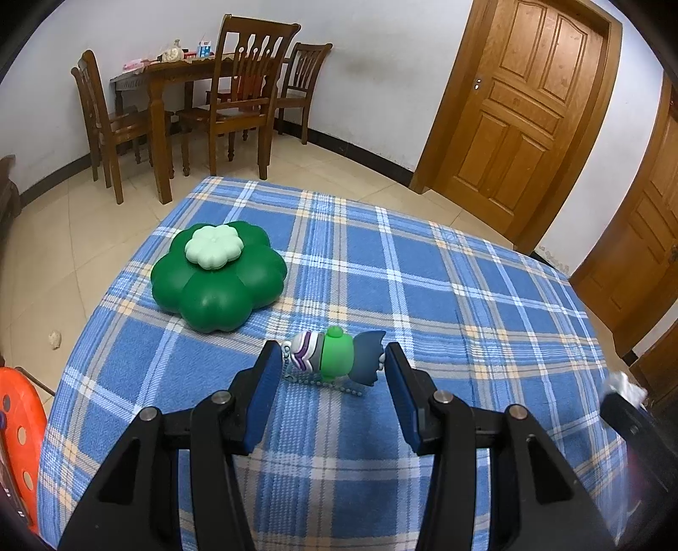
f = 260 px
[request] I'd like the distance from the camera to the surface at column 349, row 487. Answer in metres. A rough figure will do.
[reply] 0.10
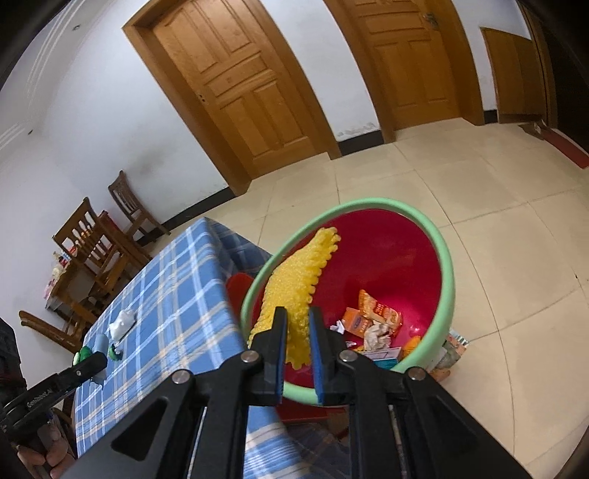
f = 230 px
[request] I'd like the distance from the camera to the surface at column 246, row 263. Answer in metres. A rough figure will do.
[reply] 0.55
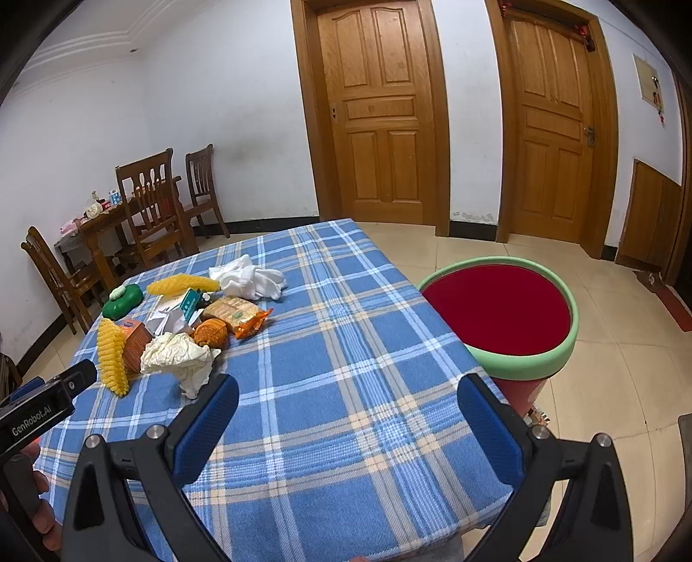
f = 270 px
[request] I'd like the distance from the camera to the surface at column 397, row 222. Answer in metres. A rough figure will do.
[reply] 2.03
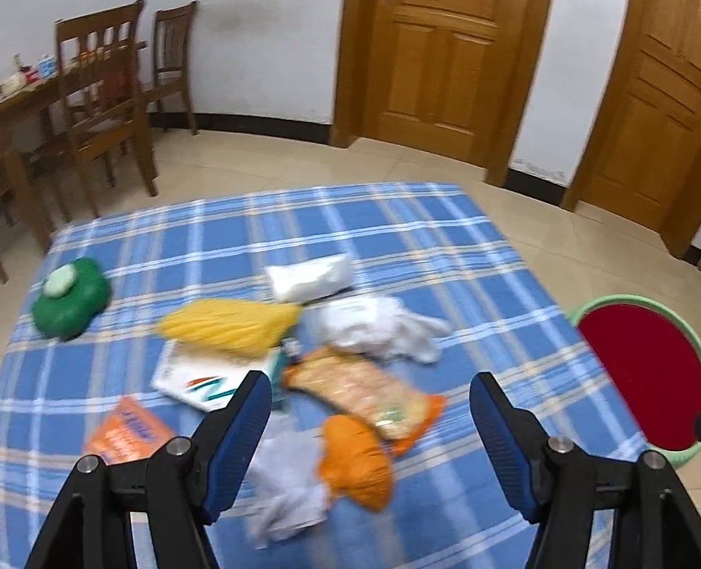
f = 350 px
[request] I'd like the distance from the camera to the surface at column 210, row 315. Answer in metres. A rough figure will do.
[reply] 0.20
